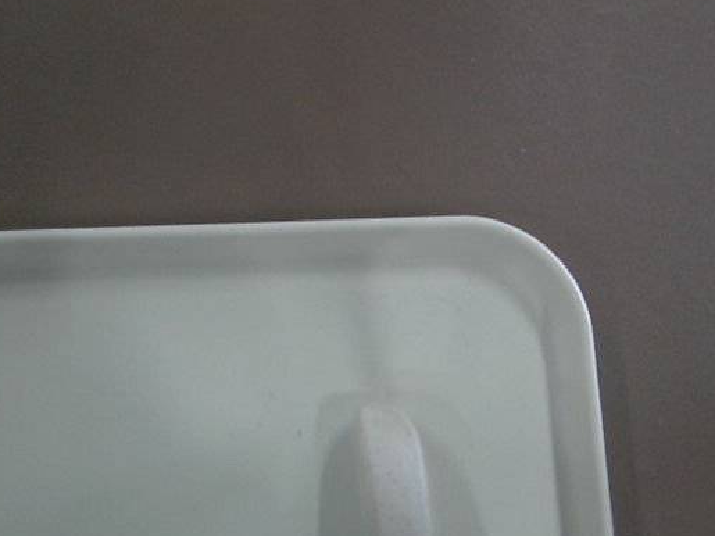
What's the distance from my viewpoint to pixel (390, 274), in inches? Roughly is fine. Roughly 7 inches.
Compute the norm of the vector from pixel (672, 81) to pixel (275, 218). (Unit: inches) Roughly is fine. I'd say 5 inches.
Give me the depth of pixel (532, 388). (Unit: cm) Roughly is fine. The depth is 18 centimeters.
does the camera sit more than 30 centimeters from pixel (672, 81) no
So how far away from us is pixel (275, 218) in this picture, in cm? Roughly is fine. Pixel (275, 218) sits about 18 centimeters away.
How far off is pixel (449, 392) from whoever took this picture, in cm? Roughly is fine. 18 centimeters.
